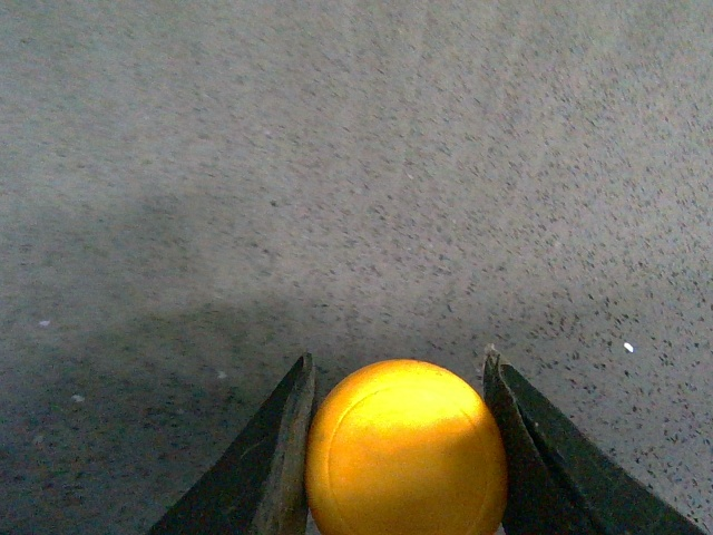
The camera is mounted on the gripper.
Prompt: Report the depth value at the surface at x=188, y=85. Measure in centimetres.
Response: 27.8 cm

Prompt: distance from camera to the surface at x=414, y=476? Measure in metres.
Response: 0.075 m

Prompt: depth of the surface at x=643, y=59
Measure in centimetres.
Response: 30.6 cm

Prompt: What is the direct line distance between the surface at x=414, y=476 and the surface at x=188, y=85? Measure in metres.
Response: 0.279 m

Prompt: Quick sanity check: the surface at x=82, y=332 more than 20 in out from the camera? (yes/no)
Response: no

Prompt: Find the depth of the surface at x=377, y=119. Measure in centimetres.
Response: 26.9 cm

